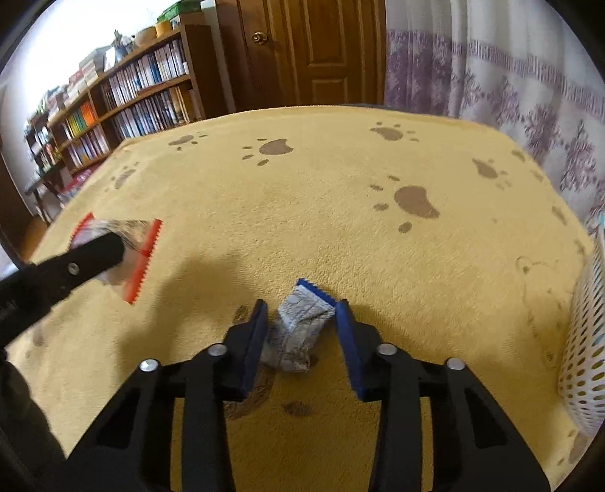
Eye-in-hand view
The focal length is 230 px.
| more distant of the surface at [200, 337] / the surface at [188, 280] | surface at [188, 280] |
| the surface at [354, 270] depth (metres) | 0.142 |
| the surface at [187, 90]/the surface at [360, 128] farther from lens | surface at [187, 90] |
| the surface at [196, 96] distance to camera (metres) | 0.828 |
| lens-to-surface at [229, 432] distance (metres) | 0.086 |
